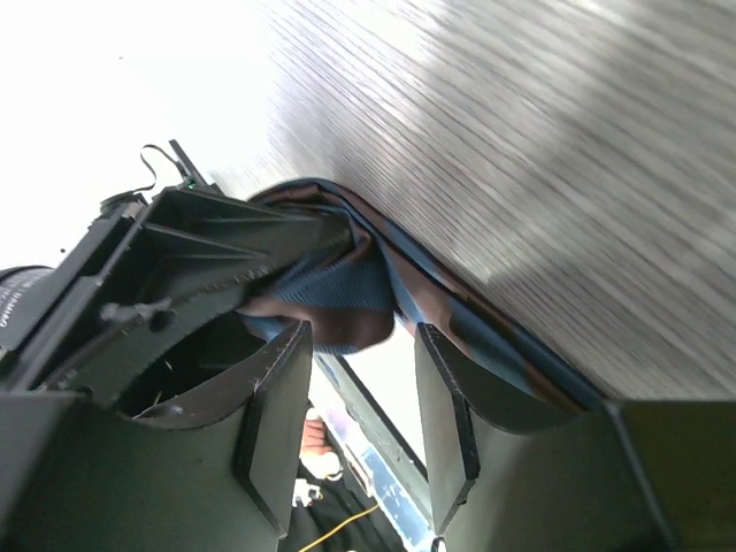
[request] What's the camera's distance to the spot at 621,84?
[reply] It's 6.9cm away.
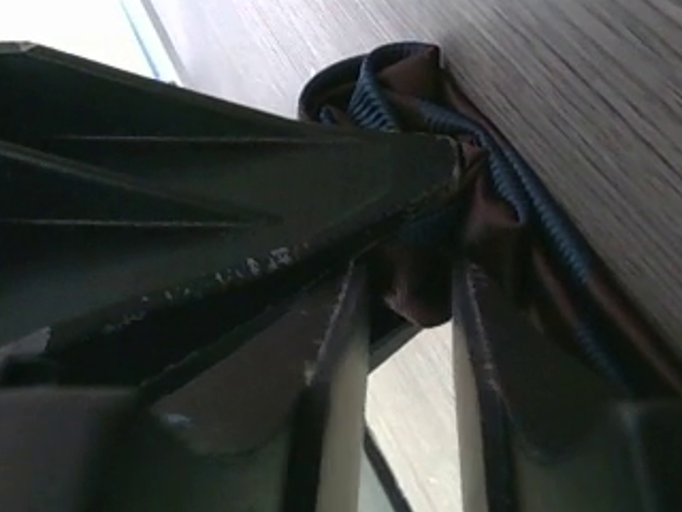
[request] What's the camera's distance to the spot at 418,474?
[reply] It's 30.3cm away.
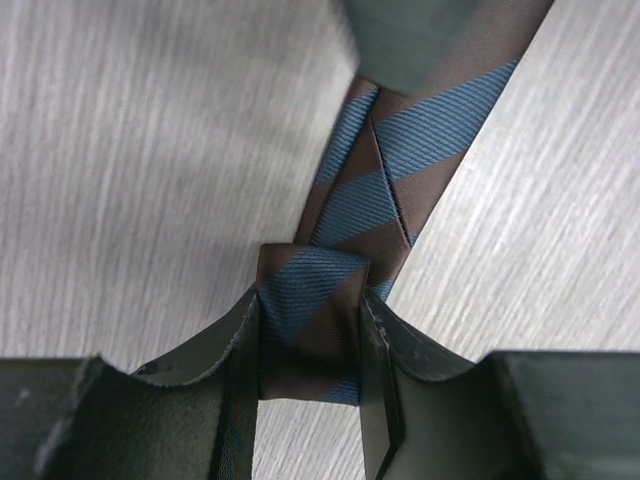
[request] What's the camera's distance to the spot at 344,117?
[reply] It's 13.5cm away.
